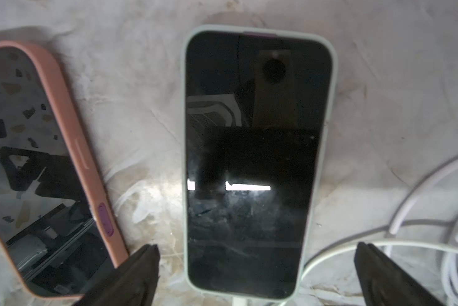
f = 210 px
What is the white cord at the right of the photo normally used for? Charging or connecting a device
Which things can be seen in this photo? A phone in a pale case, a phone in a pink case, a white cable and dark gripper tips on a marbled surface.
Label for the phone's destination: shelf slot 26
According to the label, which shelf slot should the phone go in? Slot 26
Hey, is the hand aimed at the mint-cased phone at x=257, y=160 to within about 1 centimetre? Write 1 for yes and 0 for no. 0
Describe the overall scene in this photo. Two items with dark, glossy faces lie on a pale, marbled surface, one in the middle and one partly cut off at the left. White cable curves across the lower right. Dark gripper tips show at the bottom edge.
